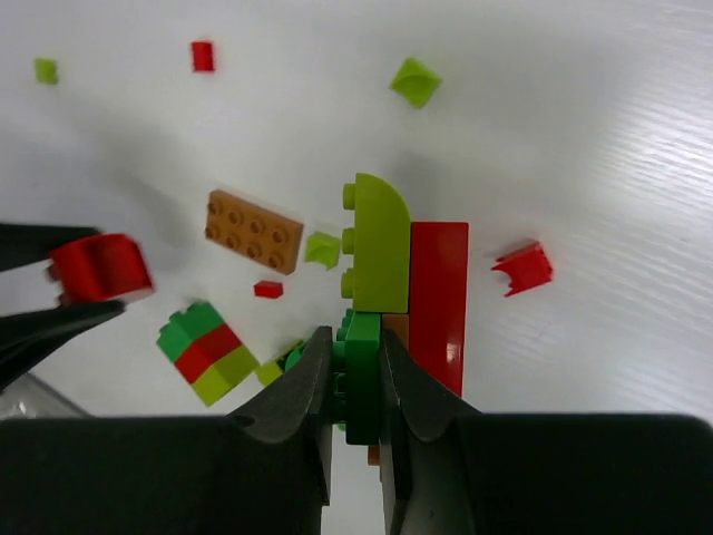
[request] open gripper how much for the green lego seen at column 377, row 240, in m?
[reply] 0.023 metres
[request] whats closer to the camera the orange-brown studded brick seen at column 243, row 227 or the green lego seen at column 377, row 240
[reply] The green lego
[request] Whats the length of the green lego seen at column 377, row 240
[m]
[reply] 0.045 metres
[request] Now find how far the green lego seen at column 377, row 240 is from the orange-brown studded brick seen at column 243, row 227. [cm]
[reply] 13.9 centimetres
